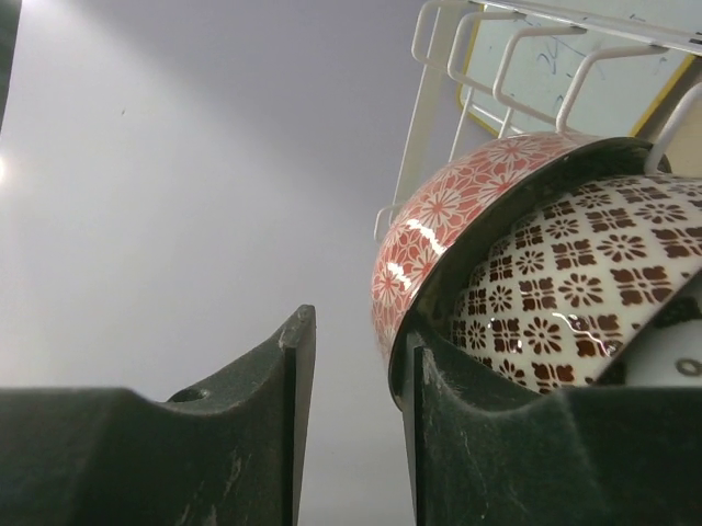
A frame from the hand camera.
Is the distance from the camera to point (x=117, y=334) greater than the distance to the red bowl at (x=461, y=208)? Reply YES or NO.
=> YES.
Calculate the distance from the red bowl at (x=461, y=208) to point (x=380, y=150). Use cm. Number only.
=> 49.3
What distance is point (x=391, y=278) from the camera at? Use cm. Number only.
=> 13.6
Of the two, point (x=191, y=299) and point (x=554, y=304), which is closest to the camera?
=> point (x=554, y=304)
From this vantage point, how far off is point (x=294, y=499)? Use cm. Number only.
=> 9.8
